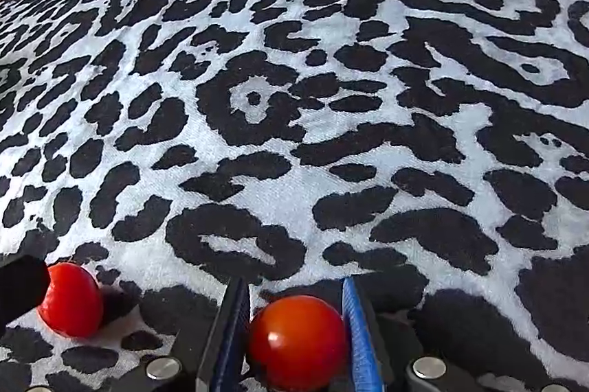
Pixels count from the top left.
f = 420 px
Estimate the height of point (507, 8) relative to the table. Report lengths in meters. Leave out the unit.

0.000

